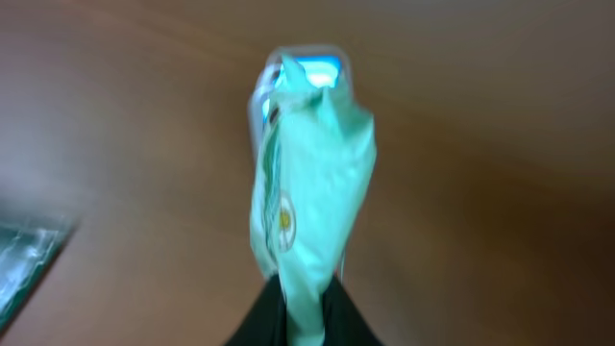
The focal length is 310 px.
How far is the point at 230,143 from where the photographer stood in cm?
35.9

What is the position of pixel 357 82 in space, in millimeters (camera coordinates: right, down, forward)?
(69, -117, 405)

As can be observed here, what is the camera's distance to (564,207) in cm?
47.9

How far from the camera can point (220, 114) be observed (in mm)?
367

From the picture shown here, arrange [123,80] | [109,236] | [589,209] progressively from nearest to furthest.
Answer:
[109,236] < [123,80] < [589,209]

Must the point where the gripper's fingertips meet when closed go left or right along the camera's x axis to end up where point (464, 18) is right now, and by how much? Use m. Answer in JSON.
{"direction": "right", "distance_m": 0.153}

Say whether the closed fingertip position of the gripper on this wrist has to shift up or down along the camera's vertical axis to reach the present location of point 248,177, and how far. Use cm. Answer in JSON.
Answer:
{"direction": "up", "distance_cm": 2.9}

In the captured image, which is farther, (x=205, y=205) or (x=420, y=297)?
(x=420, y=297)

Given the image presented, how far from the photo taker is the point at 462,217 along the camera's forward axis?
0.418 meters

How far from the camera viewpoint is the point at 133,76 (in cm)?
35.3

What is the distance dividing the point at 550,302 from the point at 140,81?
0.591m

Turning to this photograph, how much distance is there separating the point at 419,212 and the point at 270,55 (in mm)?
277

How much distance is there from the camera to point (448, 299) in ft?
1.225

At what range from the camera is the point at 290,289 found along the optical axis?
78 mm

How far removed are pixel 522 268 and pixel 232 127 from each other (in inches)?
16.77

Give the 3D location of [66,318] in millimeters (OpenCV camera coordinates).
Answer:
(-206, 126, 266)

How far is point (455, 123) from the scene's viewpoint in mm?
420

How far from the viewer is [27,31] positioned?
0.336m

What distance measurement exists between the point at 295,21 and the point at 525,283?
447 mm

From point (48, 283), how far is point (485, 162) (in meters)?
0.540

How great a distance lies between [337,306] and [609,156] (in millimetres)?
511

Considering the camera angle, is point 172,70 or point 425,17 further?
point 172,70

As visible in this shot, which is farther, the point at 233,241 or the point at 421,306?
the point at 421,306

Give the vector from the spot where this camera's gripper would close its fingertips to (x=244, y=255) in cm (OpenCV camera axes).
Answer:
(-6.2, 5.1, 22.9)

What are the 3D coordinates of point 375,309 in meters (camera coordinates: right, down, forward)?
(0.078, 0.153, 0.344)

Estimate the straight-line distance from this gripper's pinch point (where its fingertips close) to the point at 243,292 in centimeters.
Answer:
24.2

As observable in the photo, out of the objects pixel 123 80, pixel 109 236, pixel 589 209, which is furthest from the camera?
pixel 589 209
